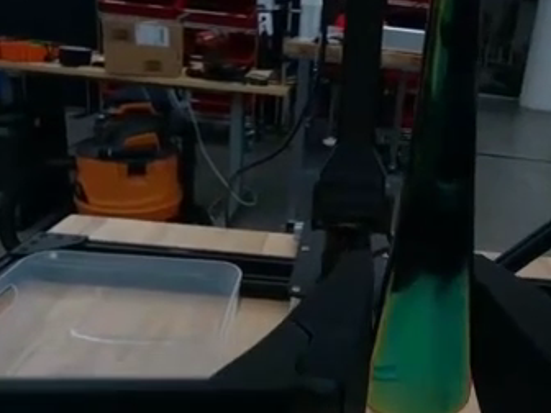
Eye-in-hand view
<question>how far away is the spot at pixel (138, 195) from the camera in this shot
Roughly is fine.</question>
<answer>270 centimeters or so.</answer>
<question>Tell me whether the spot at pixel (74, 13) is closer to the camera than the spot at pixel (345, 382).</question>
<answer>No.</answer>
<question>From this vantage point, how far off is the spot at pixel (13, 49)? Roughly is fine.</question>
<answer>I'd estimate 283 centimeters.</answer>
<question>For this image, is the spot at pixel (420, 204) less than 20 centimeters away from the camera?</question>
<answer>Yes.</answer>
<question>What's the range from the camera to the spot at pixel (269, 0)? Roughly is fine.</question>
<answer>It's 256 centimeters away.</answer>
